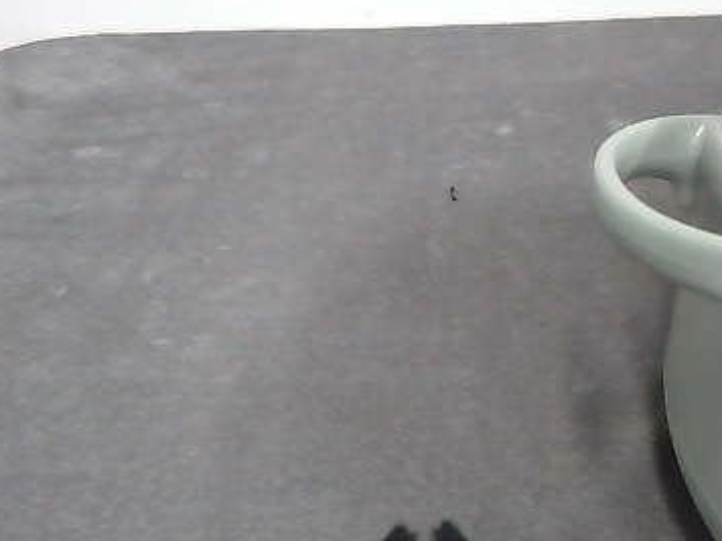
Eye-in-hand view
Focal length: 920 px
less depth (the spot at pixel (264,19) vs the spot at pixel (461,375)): The spot at pixel (461,375).
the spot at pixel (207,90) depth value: 64.5 cm.
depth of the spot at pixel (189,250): 44.6 cm.
